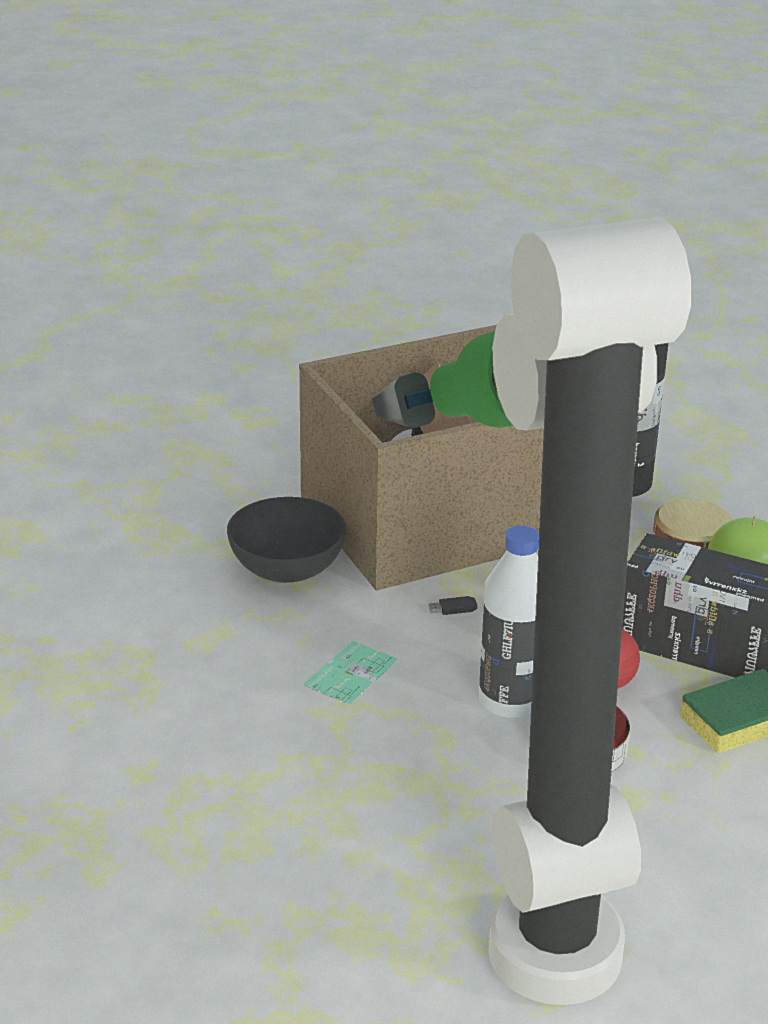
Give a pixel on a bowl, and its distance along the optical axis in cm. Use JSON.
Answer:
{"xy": [286, 537], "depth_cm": 182.8}

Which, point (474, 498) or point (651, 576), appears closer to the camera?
point (651, 576)

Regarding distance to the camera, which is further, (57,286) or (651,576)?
(57,286)

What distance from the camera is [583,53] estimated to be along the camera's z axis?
3343mm

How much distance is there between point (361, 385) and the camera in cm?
186.5

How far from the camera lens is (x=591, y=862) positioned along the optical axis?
1242 mm

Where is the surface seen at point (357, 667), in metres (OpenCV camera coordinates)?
(-0.026, 0.151, 1.653)

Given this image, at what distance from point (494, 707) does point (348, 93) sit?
5.912ft

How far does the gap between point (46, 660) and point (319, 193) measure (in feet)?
4.097

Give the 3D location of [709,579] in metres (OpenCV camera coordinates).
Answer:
(0.311, 0.065, 1.625)

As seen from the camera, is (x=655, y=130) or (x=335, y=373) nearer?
(x=335, y=373)

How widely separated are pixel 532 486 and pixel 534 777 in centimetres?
60.1

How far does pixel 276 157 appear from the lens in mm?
2830

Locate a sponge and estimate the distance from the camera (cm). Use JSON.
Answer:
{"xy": [729, 711], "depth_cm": 156.2}

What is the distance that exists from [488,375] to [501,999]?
1.573 ft

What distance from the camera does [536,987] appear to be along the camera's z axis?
1289mm

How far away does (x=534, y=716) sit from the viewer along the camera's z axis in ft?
3.970

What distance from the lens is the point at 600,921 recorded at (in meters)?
1.326

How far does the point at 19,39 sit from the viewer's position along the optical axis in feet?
11.035
